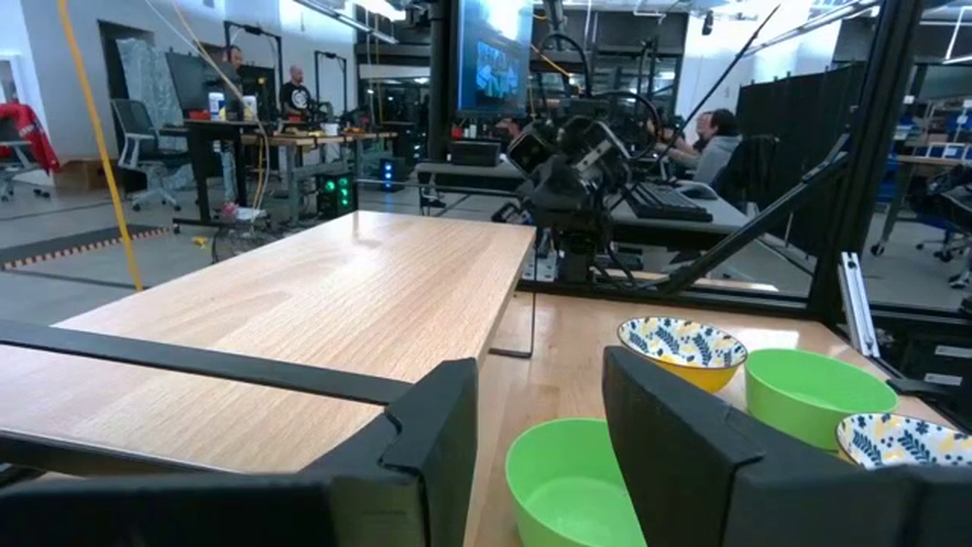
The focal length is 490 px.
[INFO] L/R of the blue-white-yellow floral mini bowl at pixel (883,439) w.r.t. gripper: right
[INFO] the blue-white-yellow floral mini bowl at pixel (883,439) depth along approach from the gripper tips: 21.1 cm
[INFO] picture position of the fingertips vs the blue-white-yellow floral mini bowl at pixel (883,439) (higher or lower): higher
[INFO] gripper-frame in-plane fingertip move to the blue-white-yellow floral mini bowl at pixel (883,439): right: 28.8 cm, down: 18.6 cm
